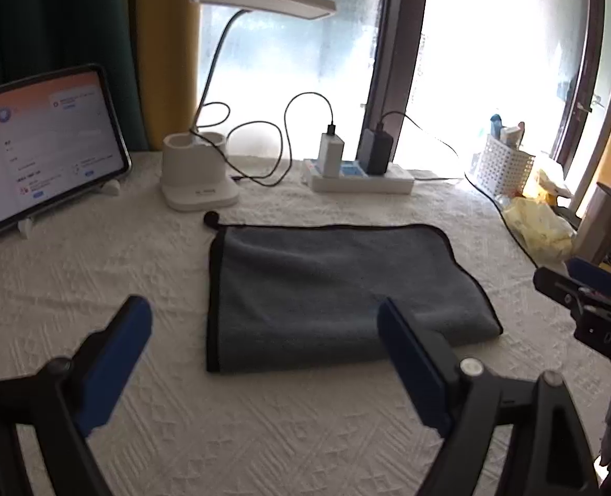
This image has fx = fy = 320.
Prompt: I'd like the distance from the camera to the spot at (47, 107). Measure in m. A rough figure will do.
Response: 0.28

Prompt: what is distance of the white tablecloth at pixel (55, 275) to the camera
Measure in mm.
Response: 251

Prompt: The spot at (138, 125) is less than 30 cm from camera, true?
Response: no

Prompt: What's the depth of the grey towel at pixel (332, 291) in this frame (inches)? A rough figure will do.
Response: 12

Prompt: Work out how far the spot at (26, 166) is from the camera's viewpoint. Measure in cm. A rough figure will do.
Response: 27

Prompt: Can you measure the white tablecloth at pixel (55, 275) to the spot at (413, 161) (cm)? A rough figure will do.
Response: 76

